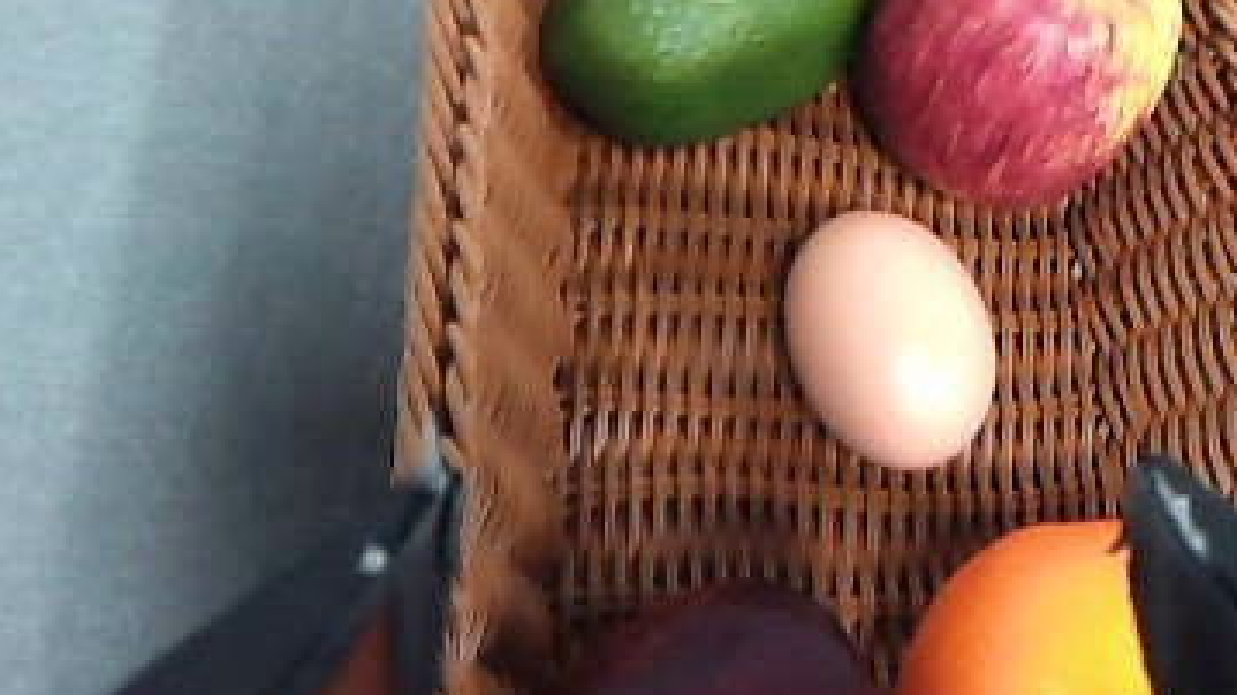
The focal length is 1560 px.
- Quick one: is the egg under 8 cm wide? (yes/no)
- yes
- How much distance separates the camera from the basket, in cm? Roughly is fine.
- approximately 34 cm
